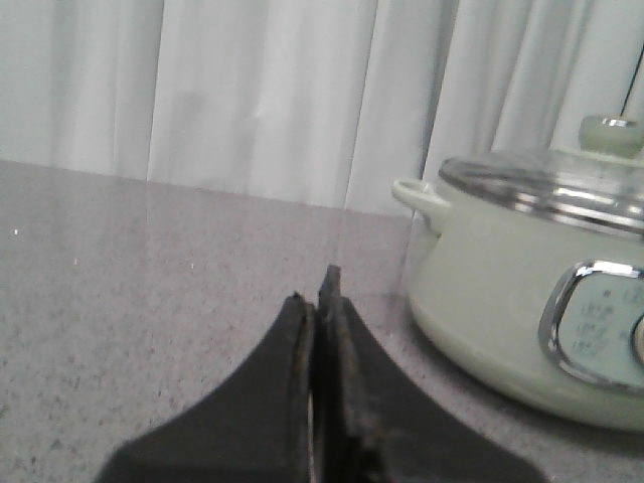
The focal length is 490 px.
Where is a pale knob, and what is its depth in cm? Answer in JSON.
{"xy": [613, 134], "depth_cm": 36.2}
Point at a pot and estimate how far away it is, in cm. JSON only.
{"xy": [533, 303], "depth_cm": 30.9}
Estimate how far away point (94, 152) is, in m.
0.778
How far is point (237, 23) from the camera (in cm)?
72.2
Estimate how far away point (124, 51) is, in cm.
72.5
